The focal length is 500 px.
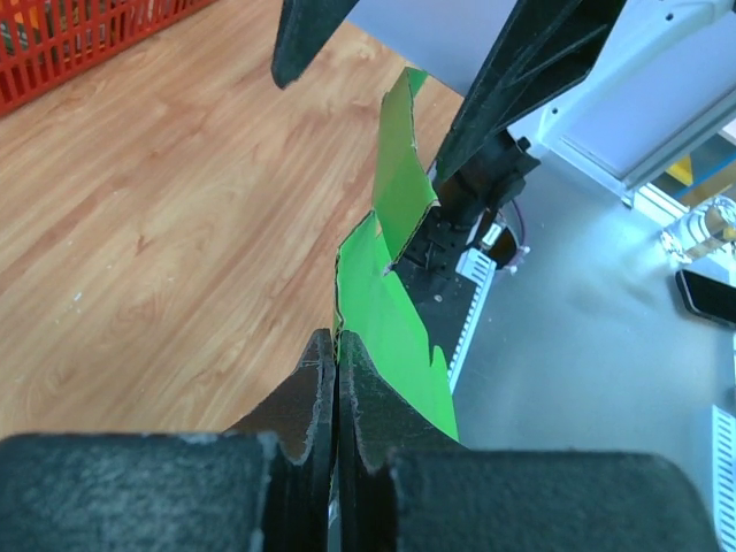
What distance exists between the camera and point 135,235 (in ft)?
1.497

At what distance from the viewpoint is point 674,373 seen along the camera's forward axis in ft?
2.159

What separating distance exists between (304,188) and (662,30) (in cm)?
36.3

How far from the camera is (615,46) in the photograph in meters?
0.444

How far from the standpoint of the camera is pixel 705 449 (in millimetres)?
613

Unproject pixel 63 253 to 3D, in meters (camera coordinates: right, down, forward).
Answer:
(-0.269, -0.020, 0.422)

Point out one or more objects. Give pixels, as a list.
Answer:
- green card (384, 304)

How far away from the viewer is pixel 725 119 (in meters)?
0.703

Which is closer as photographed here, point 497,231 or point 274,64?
point 274,64

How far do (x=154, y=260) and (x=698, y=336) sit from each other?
2.362 feet

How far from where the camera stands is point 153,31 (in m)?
0.580

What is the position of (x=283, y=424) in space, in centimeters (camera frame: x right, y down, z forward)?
(-1.4, 2.4, 7.9)

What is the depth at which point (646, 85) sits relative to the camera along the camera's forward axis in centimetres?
71.5

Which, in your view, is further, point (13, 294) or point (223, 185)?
point (223, 185)

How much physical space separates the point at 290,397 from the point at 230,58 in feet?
2.056

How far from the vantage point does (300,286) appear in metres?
0.502

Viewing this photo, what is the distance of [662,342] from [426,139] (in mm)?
419

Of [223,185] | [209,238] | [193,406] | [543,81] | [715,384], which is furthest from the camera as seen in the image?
[715,384]
